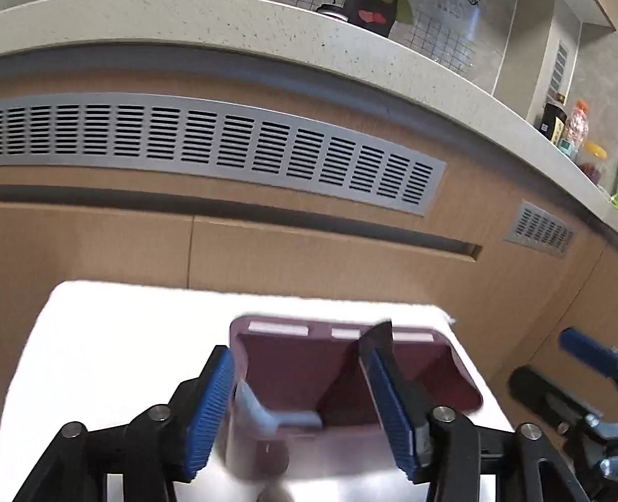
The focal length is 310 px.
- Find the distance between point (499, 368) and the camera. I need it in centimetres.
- approx. 77.8 cm
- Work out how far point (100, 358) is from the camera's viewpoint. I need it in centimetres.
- approx. 24.1 cm
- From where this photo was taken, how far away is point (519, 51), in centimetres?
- approx. 75.0 cm
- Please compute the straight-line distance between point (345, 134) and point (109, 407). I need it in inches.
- approx. 13.9 in
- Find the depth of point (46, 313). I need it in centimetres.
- approx. 24.7 cm
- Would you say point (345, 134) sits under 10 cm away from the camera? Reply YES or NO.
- NO
